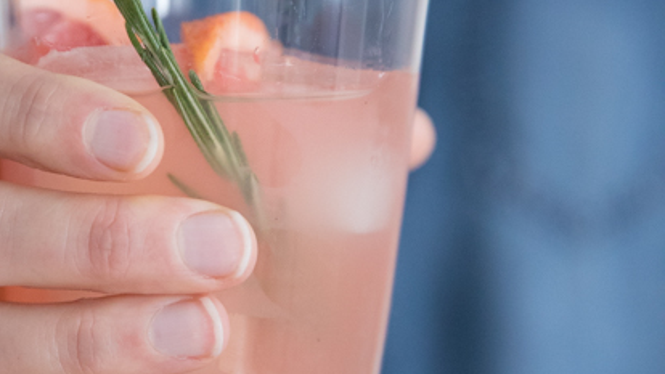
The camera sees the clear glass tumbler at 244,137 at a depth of 0.34 metres.
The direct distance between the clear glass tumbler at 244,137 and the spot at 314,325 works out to 0.04 metres.
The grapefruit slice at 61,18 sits 0.35 metres from the camera.
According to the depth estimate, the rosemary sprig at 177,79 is 0.33 metres from the camera.
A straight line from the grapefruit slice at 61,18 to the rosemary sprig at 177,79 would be 0.03 metres long.
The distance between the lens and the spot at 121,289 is 0.34 metres.
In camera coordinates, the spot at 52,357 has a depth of 0.34 metres.
